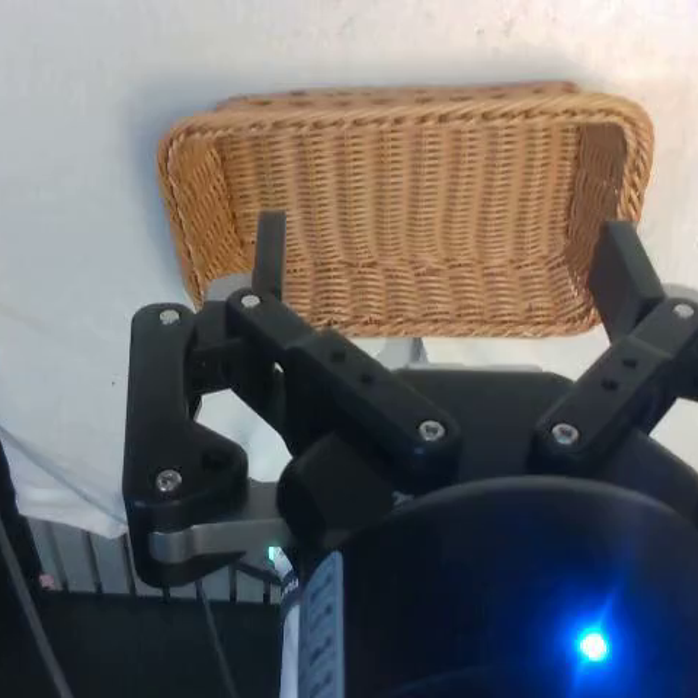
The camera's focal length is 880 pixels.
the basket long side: 12 in
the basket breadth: 7 in
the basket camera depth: 22 in
